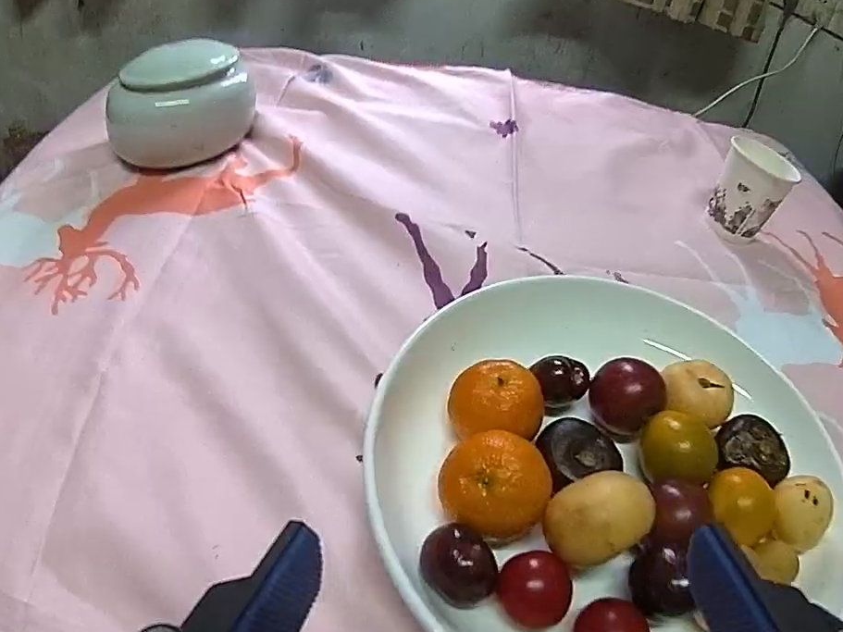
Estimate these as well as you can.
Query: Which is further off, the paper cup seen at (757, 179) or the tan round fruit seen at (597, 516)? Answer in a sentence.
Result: The paper cup sits farther back.
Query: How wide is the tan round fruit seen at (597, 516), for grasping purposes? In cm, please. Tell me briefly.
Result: Close to 4.4cm.
